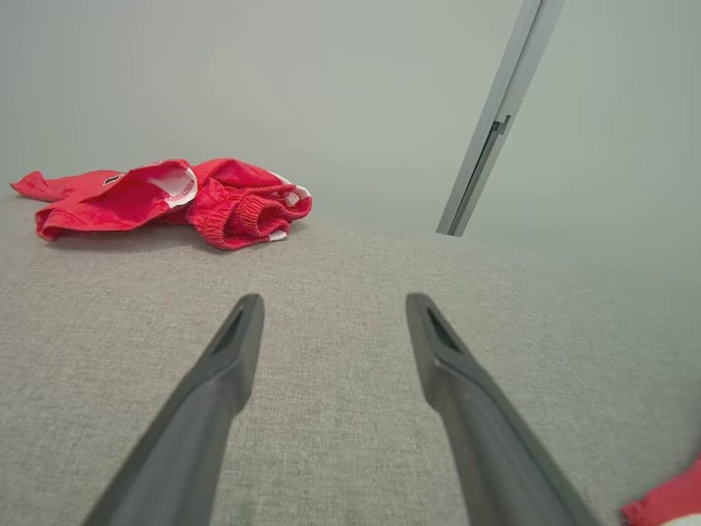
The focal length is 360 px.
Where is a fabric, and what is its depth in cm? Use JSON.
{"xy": [223, 196], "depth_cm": 32.8}
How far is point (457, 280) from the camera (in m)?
0.354
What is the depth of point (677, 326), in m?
0.377
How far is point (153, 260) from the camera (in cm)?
29.2
